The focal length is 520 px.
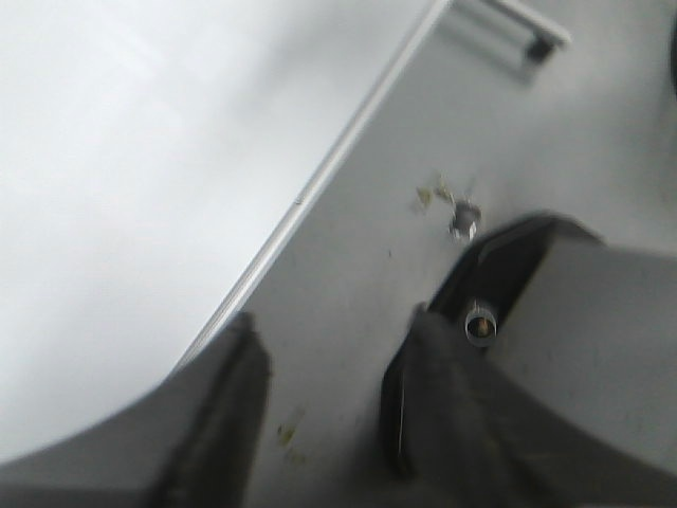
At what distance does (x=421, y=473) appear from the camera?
0.10 m

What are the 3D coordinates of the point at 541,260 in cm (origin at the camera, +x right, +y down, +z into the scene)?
(33.3, 5.0, 85.9)

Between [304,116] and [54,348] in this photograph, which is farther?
[304,116]

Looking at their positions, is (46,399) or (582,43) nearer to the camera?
(46,399)

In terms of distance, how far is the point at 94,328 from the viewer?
0.968ft

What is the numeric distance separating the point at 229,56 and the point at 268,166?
0.07 meters

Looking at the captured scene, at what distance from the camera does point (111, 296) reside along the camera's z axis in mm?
294

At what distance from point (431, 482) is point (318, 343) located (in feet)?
3.03

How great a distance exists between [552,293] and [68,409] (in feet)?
2.14

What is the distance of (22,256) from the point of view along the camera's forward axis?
9.87 inches

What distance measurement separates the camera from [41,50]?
0.23 m

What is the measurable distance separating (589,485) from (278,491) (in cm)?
100.7

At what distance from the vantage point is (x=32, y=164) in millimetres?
237

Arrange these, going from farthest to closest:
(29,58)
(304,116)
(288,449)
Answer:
(288,449) → (304,116) → (29,58)

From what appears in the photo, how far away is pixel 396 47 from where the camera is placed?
378 mm

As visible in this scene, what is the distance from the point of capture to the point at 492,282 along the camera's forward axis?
2.959 feet

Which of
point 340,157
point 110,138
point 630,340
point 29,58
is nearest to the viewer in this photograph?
point 29,58

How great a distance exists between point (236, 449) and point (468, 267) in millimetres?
908

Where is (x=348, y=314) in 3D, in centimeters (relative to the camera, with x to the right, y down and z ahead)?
(1.8, 16.5, 101.4)

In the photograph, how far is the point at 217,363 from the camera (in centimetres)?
9.8

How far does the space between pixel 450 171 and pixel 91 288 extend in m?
0.88

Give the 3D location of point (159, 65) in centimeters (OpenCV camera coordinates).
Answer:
(-9.0, -8.2, 25.9)

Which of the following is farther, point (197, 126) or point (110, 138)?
point (197, 126)
